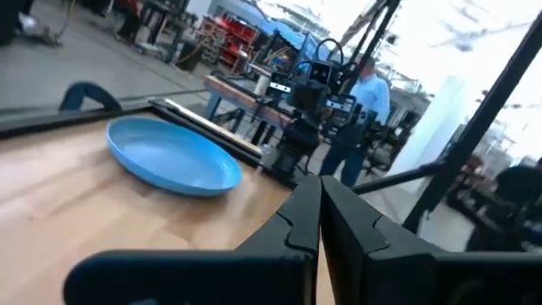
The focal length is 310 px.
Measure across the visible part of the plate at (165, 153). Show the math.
Real size ~ 24.0 cm
Opposite edges: (107, 136), (240, 180)
Size in the image = sqrt((240 - 107)**2 + (180 - 136)**2) = 140 px
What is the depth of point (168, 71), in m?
4.843
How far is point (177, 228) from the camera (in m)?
0.413
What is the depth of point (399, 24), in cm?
473.6
